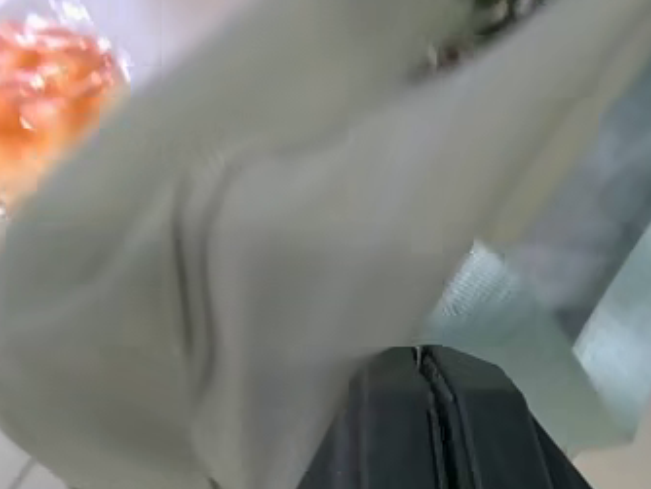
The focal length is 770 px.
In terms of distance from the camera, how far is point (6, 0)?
0.438 m

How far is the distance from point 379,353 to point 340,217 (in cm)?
1.9

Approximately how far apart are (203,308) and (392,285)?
3.1 cm

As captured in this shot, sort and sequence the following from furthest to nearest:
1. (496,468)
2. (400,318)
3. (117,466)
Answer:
1. (117,466)
2. (400,318)
3. (496,468)

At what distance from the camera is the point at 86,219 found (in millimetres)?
124

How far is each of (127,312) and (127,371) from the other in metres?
0.012

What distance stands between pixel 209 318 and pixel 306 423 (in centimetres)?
2.1

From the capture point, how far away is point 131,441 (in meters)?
0.140

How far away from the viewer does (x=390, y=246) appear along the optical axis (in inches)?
4.00

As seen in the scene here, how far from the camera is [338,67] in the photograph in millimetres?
145

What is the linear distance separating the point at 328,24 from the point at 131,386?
7.6 cm

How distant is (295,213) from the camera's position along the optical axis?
0.350 feet

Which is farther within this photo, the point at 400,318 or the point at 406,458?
the point at 400,318

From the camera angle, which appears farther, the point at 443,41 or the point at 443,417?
the point at 443,41

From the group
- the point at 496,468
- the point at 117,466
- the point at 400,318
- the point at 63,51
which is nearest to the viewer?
the point at 496,468

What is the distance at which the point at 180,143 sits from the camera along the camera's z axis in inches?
5.03

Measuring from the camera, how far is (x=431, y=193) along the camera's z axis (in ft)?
0.345

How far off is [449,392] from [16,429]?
0.098 m

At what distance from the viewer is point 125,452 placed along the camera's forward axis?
0.142 m

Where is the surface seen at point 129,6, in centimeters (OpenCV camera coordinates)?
(-10.3, -12.4, 42.1)

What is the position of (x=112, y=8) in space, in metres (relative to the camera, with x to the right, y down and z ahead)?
(-0.112, -0.124, 0.422)

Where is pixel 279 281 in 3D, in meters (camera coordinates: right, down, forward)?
(-0.006, 0.005, 0.107)
